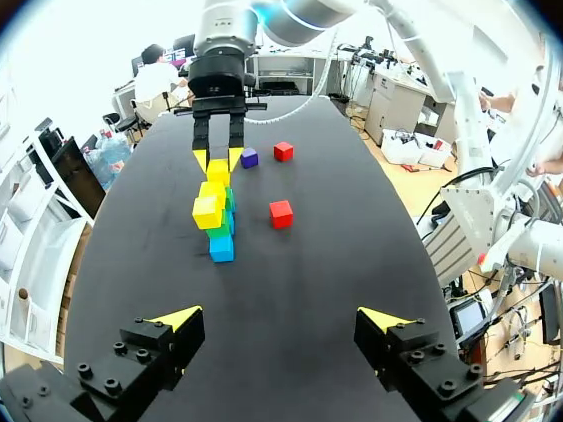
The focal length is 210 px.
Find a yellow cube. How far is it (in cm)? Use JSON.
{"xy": [207, 214], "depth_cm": 25.0}
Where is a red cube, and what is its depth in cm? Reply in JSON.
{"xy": [281, 211], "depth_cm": 32.6}
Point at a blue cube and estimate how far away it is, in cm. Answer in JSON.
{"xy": [221, 246], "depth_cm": 28.6}
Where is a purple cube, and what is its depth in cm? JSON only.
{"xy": [250, 156], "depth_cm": 41.3}
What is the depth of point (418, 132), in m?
1.826
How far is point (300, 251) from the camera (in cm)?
32.1
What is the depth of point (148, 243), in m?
0.327
